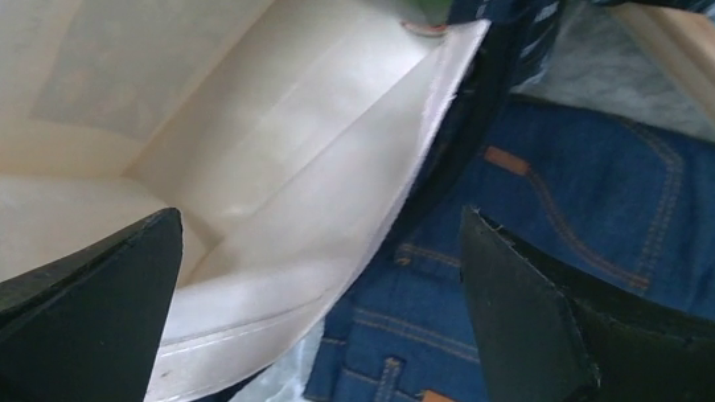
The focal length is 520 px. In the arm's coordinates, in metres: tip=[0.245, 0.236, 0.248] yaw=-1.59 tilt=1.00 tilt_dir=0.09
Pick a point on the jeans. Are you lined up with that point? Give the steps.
Jeans: pixel (637, 204)
Spot straight below the gripper: (389, 219)
Offset right in the picture ≈ 0.161 m
Offset up in the picture ≈ 0.009 m
Picture right, in the arm's axes = (cos(yaw), sin(yaw)) = (cos(-1.59), sin(-1.59)) = (-0.019, -1.000)
Picture up, in the arm's axes = (-sin(yaw), cos(yaw)) = (1.000, -0.019)
Move = offset right × picture right + offset up × picture up = 0.161 × (-0.019, -1.000) + 0.009 × (1.000, -0.019) = (0.006, -0.161) m
Goal = tip + move = (0.245, 0.236) + (0.006, -0.161) = (0.251, 0.075) m
Distance to move = √(0.006² + (-0.161)²) = 0.161 m
Lined up (within 0.02 m)? 0.161 ≥ 0.02, so no
